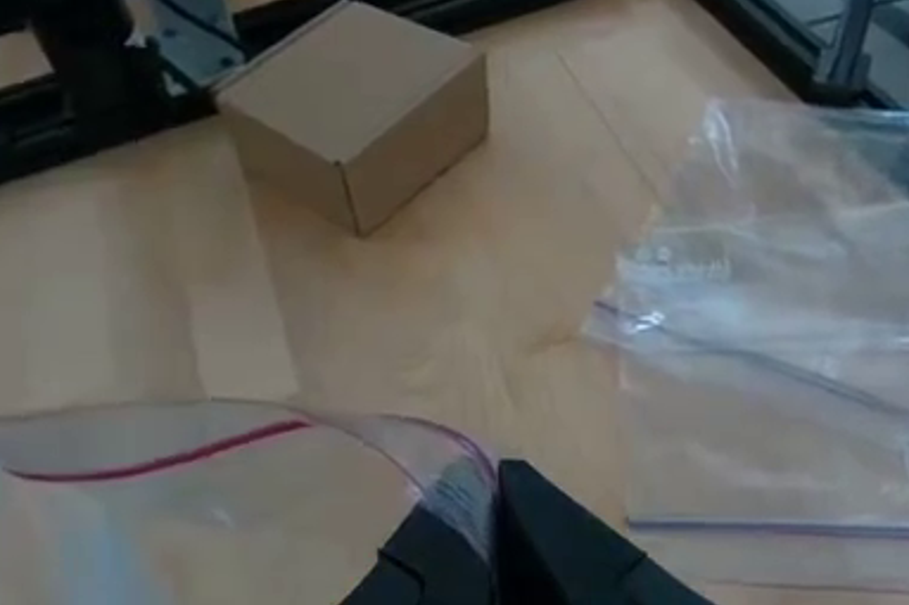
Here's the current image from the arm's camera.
[request] gripper aperture needed for the small cardboard box at 357,107? A rough figure will do. Reply in plain English.
[reply] For the small cardboard box at 357,107, the width is 12 centimetres.
[request] what depth is the small cardboard box at 357,107 at
A rough figure will do. Reply in plain English.
[reply] Judging by eye, the small cardboard box at 357,107 is 38 centimetres from the camera.
